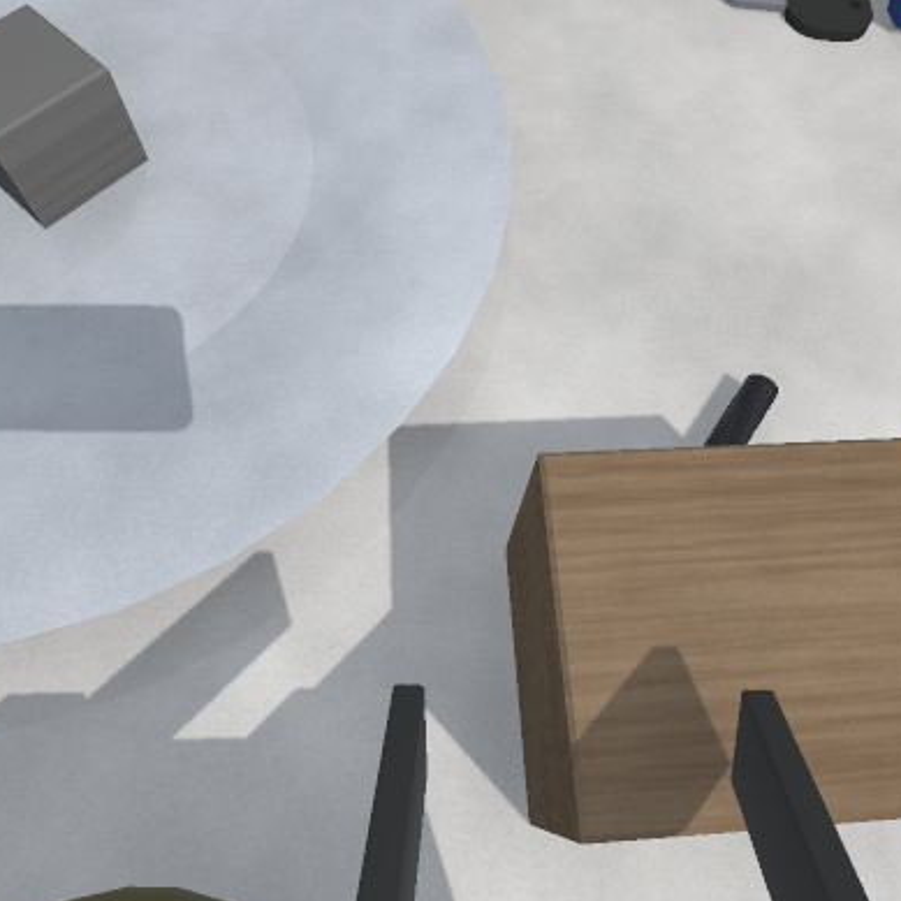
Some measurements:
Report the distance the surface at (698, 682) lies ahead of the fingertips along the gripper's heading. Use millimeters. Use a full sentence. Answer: The remaining forward travel before the fingers are even with the surface at (698, 682) is 10mm.
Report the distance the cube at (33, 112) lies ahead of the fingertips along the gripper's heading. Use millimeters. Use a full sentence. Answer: The remaining forward travel before the fingers are even with the cube at (33, 112) is 103mm.
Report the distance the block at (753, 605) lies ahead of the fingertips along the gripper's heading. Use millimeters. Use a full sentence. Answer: The remaining forward travel before the fingers are even with the block at (753, 605) is 18mm.
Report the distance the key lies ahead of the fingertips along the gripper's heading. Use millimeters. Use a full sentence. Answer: The remaining forward travel before the fingers are even with the key is 200mm.
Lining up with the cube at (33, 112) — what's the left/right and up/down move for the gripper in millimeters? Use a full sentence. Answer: The planar move that aligns the end effector with the cube at (33, 112) is 112mm to the left and 68mm up.
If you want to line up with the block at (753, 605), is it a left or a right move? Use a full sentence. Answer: To bring the tool in line with the block at (753, 605), nudge it right.
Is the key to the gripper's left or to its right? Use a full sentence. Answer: Relative to the gripper, the key is on the right.
